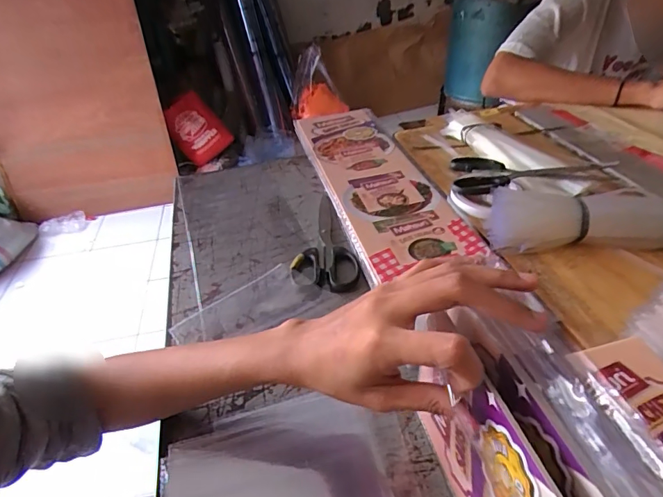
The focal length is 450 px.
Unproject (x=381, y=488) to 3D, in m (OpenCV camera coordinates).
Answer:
(0.034, 0.166, 0.310)

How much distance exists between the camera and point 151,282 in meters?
1.923

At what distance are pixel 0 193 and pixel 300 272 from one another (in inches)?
90.77

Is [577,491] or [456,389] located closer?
[577,491]

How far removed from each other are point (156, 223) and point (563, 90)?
6.077 ft

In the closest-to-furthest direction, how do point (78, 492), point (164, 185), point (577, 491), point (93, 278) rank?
point (577, 491)
point (78, 492)
point (93, 278)
point (164, 185)

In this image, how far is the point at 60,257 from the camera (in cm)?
200.3

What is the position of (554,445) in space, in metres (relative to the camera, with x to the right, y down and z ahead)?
(0.101, 0.090, 0.205)

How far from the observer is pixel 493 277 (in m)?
0.245

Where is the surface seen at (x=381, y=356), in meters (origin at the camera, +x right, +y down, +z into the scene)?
(0.026, 0.056, 0.231)

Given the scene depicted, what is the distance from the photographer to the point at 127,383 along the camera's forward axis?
12.97 inches

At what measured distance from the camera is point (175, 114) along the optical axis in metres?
2.381

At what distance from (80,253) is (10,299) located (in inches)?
13.05

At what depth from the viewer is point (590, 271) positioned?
454mm

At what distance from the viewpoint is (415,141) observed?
71.4 cm

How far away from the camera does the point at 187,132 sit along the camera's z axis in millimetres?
2418

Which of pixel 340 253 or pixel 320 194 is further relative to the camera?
pixel 320 194

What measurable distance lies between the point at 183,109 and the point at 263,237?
2239mm

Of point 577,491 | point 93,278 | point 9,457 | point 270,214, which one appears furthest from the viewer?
point 93,278

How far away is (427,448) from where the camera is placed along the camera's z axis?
0.335m

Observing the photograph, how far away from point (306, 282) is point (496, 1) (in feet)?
5.475

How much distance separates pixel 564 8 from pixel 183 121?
2.007 meters

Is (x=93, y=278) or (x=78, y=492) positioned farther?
(x=93, y=278)
